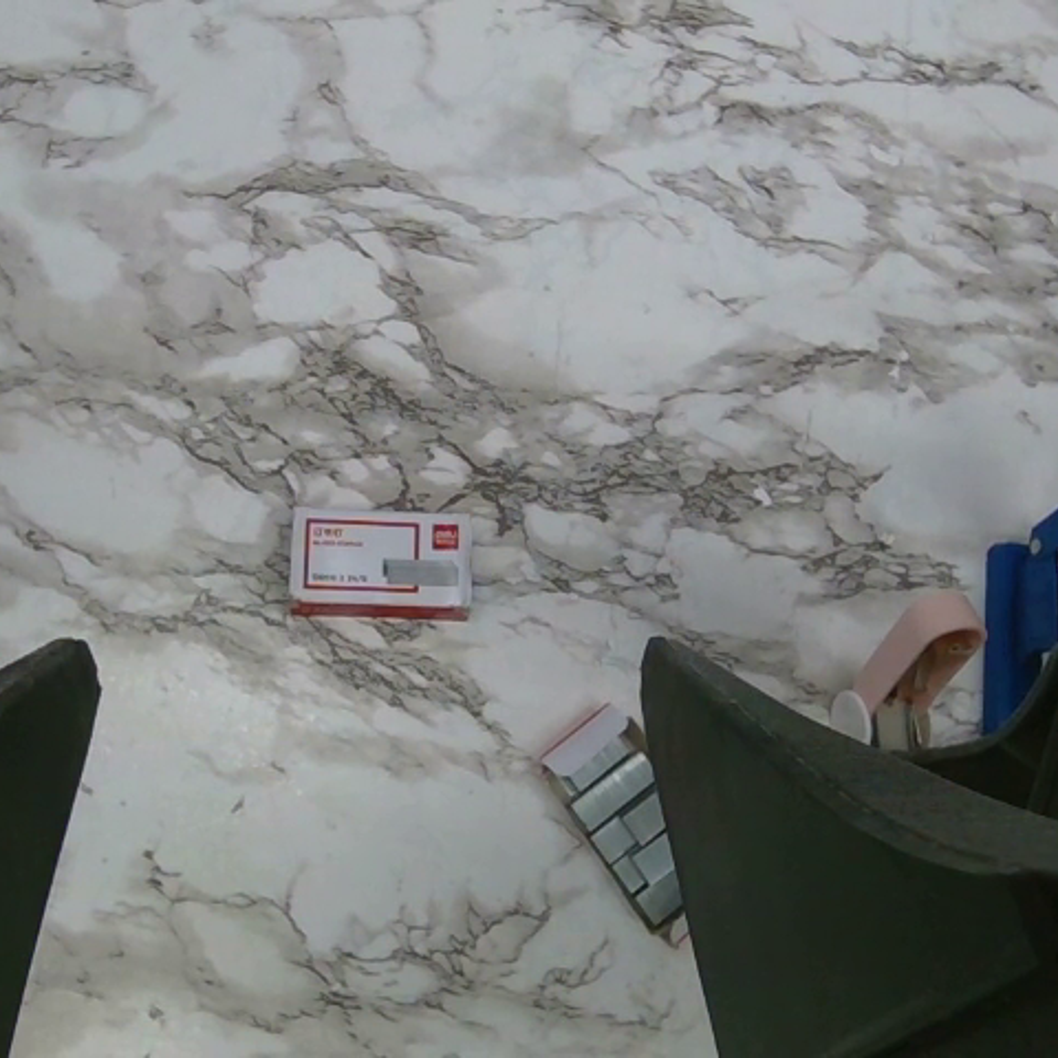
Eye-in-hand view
[request] I'd like to know the width of the red-and-white box. (in m)
[reply] 0.039
[request] Need depth of the red-and-white box from the camera. (in m)
[reply] 0.358
